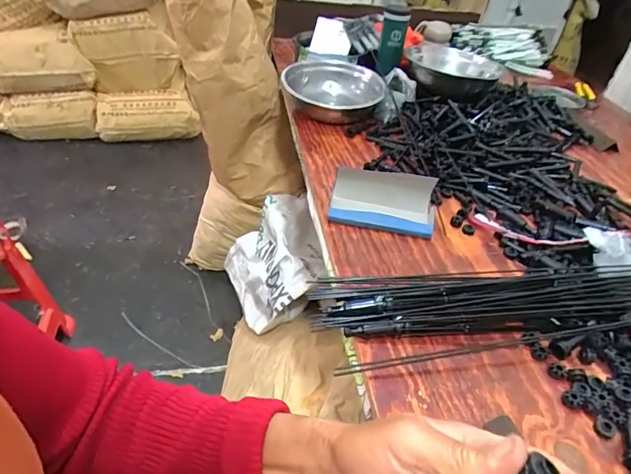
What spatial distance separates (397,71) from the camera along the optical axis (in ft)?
3.379

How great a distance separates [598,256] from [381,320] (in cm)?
30.8

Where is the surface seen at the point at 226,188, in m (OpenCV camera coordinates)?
(-0.287, -0.154, 1.410)

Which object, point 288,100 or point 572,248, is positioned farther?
point 288,100

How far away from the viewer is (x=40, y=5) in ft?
6.955

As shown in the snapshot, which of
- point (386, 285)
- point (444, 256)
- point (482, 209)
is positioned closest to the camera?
point (386, 285)

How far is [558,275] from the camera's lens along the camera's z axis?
556 millimetres

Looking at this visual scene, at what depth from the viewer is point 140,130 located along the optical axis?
2454 mm

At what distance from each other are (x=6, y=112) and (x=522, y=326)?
104.77 inches

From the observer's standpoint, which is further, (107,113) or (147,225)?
(107,113)

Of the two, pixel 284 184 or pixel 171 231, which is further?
pixel 171 231

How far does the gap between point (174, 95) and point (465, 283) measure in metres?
2.282

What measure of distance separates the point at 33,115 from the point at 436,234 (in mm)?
2377

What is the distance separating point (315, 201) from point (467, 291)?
30.4 centimetres

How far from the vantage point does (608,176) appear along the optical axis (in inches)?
35.03

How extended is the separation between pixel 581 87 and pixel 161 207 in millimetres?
1766

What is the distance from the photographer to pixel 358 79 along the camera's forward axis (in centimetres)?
107.2

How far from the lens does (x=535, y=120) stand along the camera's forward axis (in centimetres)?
99.6

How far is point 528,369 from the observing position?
509mm

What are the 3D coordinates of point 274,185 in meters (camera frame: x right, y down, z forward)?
(-0.127, -0.160, 1.357)

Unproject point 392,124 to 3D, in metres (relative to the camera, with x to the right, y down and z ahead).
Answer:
(0.167, -0.244, 0.949)

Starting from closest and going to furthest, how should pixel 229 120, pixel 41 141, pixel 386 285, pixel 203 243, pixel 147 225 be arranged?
pixel 386 285 < pixel 229 120 < pixel 203 243 < pixel 147 225 < pixel 41 141

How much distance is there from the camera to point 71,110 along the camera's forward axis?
235.6 cm
